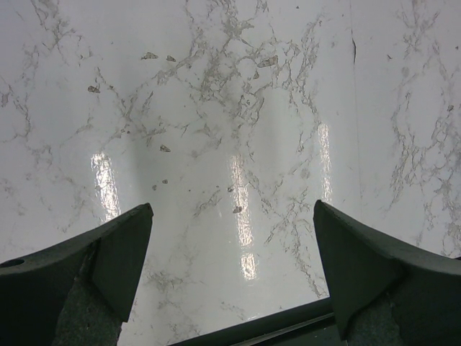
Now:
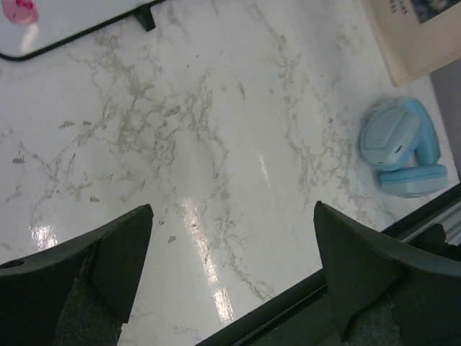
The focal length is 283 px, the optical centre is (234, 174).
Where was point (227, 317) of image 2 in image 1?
[277, 304]
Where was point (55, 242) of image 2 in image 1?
[118, 188]
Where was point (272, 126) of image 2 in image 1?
[379, 102]
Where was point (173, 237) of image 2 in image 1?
[240, 208]
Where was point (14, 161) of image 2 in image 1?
[90, 88]
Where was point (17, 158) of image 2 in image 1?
[93, 86]
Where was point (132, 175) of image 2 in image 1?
[209, 129]
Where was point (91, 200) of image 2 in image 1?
[162, 148]
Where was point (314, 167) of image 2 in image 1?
[414, 162]
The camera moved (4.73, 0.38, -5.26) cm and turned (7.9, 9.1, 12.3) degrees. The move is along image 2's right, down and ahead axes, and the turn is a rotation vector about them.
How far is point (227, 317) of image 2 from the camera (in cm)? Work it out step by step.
Match in image 1: (277, 304)
Lens distortion: small
With the camera's turn undone = (277, 304) rotated by (-7.9, -9.1, -12.3) degrees = (266, 343)
Parallax in x = 266 - 227 = 39 px
Pixels from centre = 266 - 234 = 32 px
Depth = (focal length × move right - pixels from centre × move ahead) / parallax = (283 × 4.73 - 32 × (-5.26)) / 39 = (1338.59 - (-168.32)) / 39 = 1506.91 / 39 = 38.6 cm
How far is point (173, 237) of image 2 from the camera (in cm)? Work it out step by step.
Match in image 1: (240, 208)
Lens distortion: small
With the camera's turn undone = (240, 208) rotated by (-7.9, -9.1, -12.3) degrees = (206, 251)
Parallax in x = 206 - 173 = 33 px
Pixels from centre = 206 - 234 = -28 px
Depth = (focal length × move right - pixels from centre × move ahead) / parallax = (283 × 4.73 - (-28) × (-5.26)) / 33 = (1338.59 - 147.28) / 33 = 1191.31 / 33 = 36.1 cm
